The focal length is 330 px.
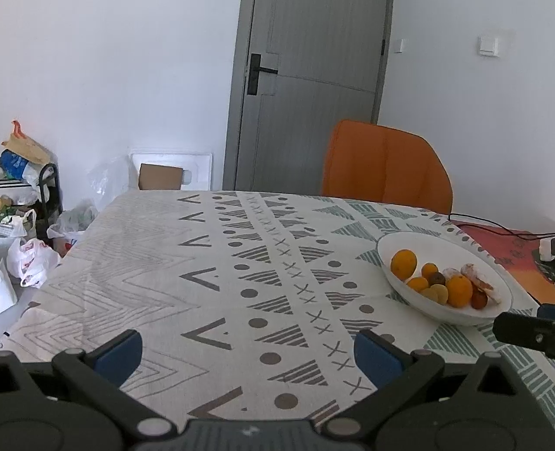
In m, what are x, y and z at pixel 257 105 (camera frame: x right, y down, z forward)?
(-0.099, -0.667, 1.710)

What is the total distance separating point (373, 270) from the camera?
1.392ft

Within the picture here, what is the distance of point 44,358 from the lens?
20.4cm

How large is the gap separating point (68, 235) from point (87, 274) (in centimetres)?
139.2

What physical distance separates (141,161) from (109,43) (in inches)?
28.28

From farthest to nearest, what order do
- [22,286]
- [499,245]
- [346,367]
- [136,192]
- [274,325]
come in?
[22,286]
[499,245]
[136,192]
[274,325]
[346,367]

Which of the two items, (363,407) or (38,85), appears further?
(38,85)

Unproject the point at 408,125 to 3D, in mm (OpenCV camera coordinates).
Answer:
(701, -542, 1577)

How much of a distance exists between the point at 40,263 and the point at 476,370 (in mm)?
1606

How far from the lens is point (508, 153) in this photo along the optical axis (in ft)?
3.113

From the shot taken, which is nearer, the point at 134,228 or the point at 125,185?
the point at 134,228

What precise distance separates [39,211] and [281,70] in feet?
5.096

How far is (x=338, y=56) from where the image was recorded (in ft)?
5.494

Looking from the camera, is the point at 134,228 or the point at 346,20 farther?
the point at 346,20

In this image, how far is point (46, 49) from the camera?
1266mm

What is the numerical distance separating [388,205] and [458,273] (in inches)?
12.71

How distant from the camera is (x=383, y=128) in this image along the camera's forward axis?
38.88 inches

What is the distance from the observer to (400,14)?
1.508 meters

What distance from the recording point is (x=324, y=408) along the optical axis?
21.8 cm

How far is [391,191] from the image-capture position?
98.4cm

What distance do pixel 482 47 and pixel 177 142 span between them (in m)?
1.592

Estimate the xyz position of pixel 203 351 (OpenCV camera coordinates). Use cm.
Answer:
(-6.2, 10.6, 25.5)

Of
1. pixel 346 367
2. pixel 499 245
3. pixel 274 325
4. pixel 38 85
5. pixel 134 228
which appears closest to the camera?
pixel 346 367
